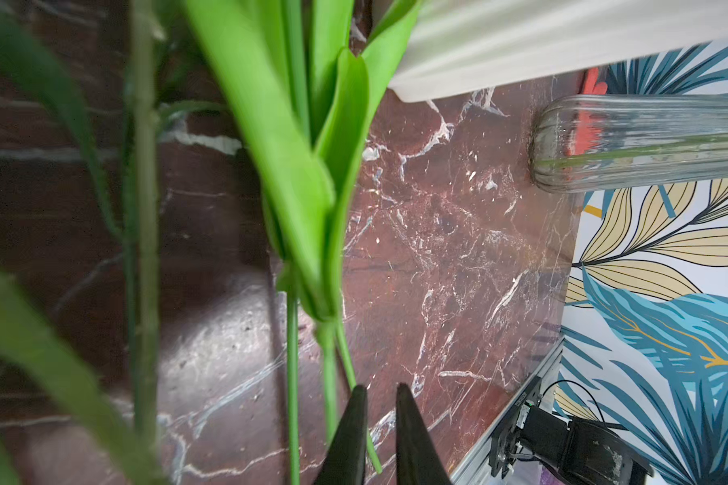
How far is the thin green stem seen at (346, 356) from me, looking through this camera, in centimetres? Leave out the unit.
16.2
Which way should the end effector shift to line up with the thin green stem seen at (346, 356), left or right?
left
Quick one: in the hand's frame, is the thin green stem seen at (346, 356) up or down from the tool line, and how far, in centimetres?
down by 4.2
